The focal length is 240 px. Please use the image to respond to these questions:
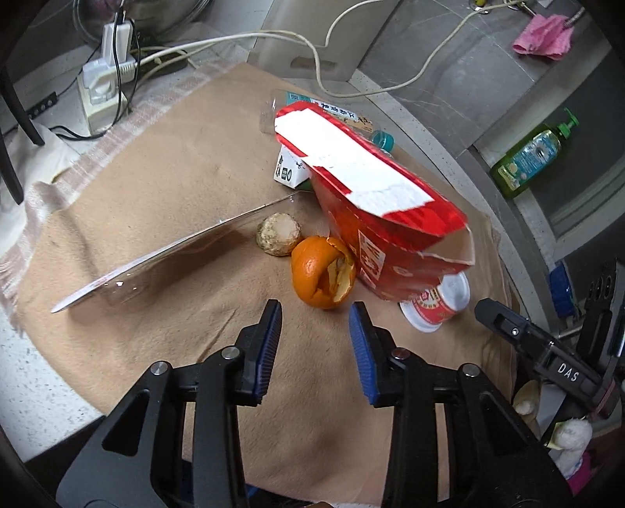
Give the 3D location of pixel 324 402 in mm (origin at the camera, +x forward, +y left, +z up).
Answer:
(149, -8, -112)

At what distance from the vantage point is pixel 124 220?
144 millimetres

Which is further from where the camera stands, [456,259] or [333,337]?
[333,337]

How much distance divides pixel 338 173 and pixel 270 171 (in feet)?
0.587

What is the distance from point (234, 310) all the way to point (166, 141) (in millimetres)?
180

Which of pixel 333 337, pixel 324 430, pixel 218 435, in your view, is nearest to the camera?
pixel 218 435

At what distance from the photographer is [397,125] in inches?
19.05

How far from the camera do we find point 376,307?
0.686 ft

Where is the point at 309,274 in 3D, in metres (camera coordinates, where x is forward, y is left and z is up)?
(0.153, 0.003, -0.017)

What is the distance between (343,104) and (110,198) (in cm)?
42.4

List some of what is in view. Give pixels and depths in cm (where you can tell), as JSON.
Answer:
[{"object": "round beige scrap", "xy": [278, 234], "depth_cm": 18.2}, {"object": "upturned white-and-orange cup", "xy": [437, 303], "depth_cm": 18.7}, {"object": "green soap bottle", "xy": [527, 156]}, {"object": "clear plastic sheet", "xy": [156, 258]}, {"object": "torn red paper bag", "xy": [375, 203], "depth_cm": 6.3}, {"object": "tan cloth", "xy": [164, 219], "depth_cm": 16.2}]

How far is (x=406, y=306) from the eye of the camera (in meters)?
0.211

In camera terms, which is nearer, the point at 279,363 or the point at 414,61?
the point at 279,363

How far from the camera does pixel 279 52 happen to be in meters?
0.311

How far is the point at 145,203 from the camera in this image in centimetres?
15.9

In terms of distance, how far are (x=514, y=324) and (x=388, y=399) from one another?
12.7 cm

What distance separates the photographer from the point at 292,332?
0.169 m

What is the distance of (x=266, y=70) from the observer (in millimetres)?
331
